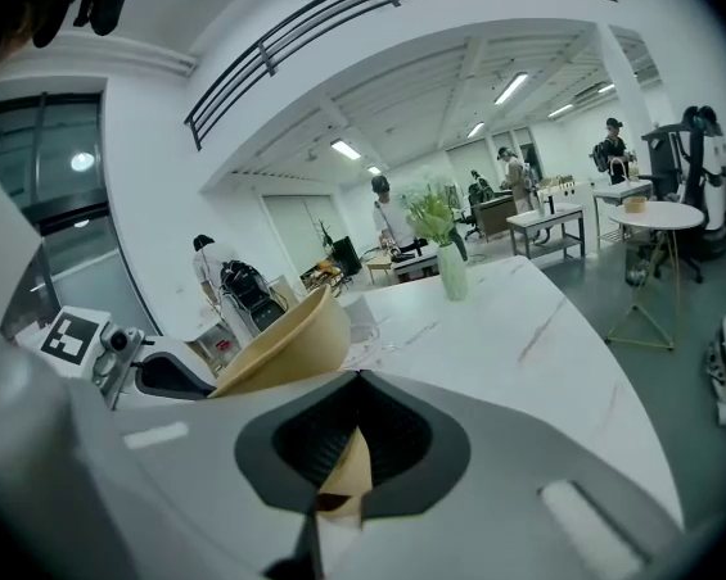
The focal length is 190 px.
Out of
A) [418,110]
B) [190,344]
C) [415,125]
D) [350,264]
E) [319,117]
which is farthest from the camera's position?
[350,264]

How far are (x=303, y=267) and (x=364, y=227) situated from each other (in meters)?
2.463

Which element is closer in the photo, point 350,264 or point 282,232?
point 282,232

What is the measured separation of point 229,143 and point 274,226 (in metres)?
1.706

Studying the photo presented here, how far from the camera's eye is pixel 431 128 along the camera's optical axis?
12.082ft

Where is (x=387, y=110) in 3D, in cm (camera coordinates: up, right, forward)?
(294.2, 41.1, 244.8)

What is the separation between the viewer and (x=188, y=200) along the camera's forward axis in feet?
6.185

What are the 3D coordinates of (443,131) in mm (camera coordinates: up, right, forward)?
(3788, 1969, 3619)

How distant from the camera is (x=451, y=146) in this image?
4.430m

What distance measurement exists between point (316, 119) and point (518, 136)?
18.868 ft

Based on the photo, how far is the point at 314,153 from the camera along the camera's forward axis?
103.91 inches

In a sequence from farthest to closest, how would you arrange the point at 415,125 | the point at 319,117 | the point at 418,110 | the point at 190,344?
1. the point at 415,125
2. the point at 418,110
3. the point at 319,117
4. the point at 190,344

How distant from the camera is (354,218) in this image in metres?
5.565

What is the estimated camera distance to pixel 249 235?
279.7cm

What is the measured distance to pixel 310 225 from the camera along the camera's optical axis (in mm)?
4677

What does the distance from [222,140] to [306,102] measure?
3.787 ft

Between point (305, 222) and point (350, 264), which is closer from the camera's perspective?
point (305, 222)

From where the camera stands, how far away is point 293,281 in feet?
11.296

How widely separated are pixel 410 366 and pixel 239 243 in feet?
10.209

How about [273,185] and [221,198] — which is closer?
[221,198]

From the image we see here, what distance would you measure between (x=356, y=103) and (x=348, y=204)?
3421 millimetres

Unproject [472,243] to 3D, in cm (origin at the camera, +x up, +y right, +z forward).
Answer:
(98.2, 234.6, 376.8)

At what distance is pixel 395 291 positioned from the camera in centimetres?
58.7
